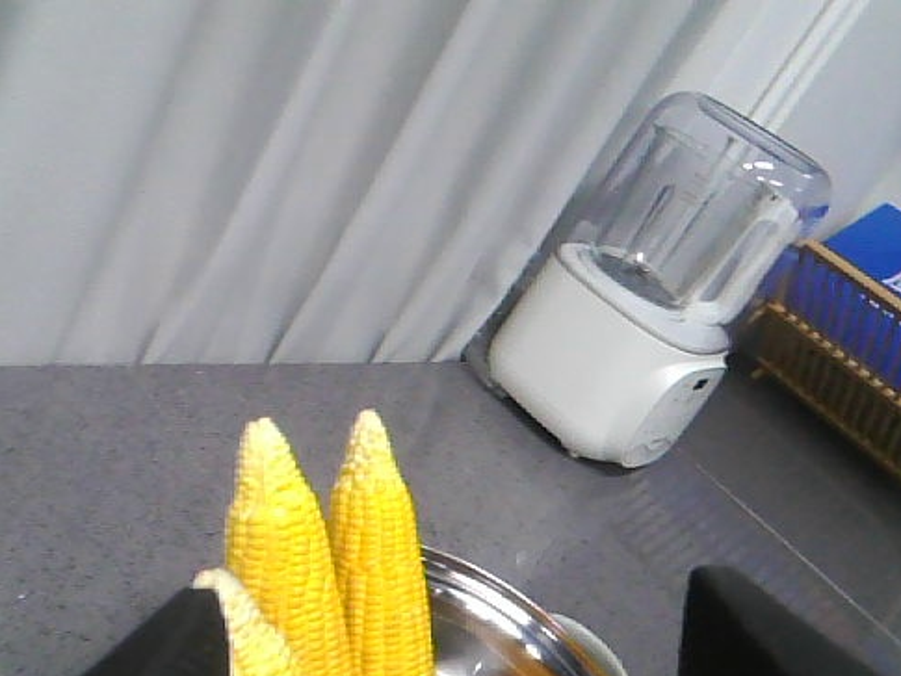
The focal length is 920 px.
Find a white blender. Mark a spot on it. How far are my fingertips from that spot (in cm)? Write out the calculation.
Where the fingertips would meet: at (456, 632), depth: about 12.0 cm
White blender: at (610, 348), depth: about 90.6 cm
Forward = object depth - fingertip depth = 90.6 - 12.0 = 78.6 cm
Right of the fingertips: about 15.4 cm
Down from the fingertips: about -8.5 cm
Distance = sqrt(forward^2 + right^2 + down^2) = sqrt(78.6^2 + 15.4^2 + (-8.5)^2) = 80.5 cm
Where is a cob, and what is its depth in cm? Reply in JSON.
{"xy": [370, 524], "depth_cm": 40.5}
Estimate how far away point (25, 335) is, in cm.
63.5
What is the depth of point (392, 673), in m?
0.40
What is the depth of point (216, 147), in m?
0.65
